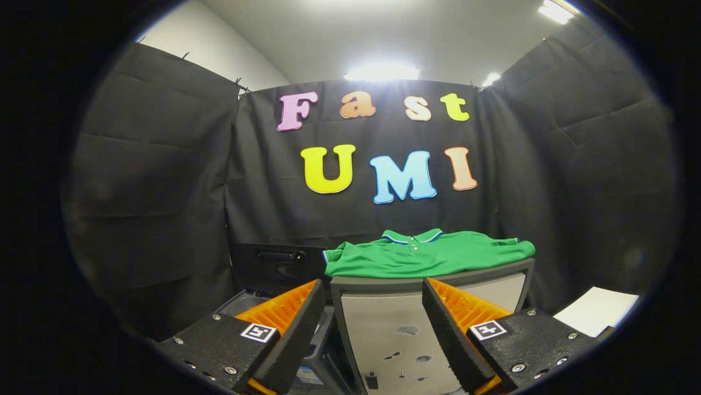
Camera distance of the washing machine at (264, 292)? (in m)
About 0.63 meters.
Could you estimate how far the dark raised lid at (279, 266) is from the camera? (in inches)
About 24 inches.
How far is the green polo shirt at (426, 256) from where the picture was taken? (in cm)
About 37 centimeters.
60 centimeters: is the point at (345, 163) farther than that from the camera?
Yes.
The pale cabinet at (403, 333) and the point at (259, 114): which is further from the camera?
The point at (259, 114).
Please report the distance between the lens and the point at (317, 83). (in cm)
About 125 centimeters.
